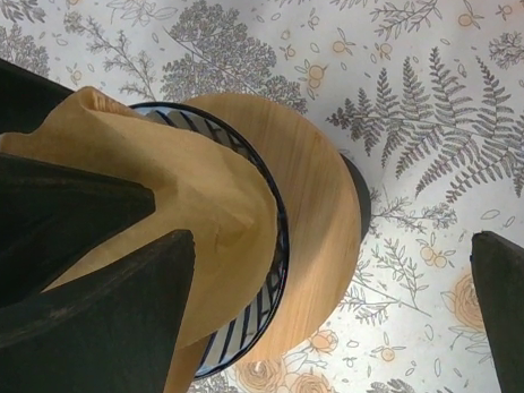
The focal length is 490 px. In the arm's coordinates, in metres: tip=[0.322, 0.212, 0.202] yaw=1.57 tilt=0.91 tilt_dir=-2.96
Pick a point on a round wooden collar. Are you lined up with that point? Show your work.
Round wooden collar: at (298, 152)
Where the gripper would land if lowered straight down: (363, 227)
Error right in the image ≈ -0.027 m
Error up in the image ≈ 0.031 m
Image right, in the arm's axes = (cos(yaw), sin(yaw)) = (cos(1.57), sin(1.57)) = (0.001, 1.000)
Image up, in the arm's axes = (-sin(yaw), cos(yaw)) = (-1.000, 0.001)
Move = error right × image right + error up × image up = -0.027 × (0.001, 1.000) + 0.031 × (-1.000, 0.001) = (-0.031, -0.027) m
Target = tip + move = (0.322, 0.212) + (-0.031, -0.027) = (0.291, 0.185) m
Length of the move = √((-0.031)² + (-0.027)²) = 0.041 m
Lined up (within 0.02 m)? 0.041 ≥ 0.02, so no
